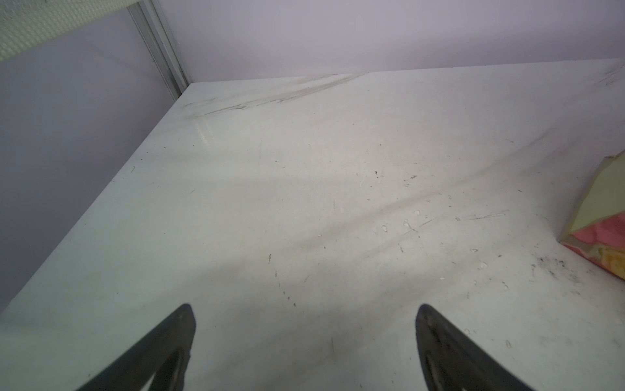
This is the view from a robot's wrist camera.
depth of the point at <229, 228> (centimetres) = 19.8
sensor-to-point at <528, 34> distance (centimetres) = 33.6
farther object (the point at <502, 312> | the point at <364, 110>) = point at <364, 110>
the point at <499, 333> camera distance (centimetres) = 13.2
the point at <364, 110> to the point at <499, 333> straight line (centimetres) = 24.7
the point at <82, 159> vs the point at <91, 289> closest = point at <91, 289>
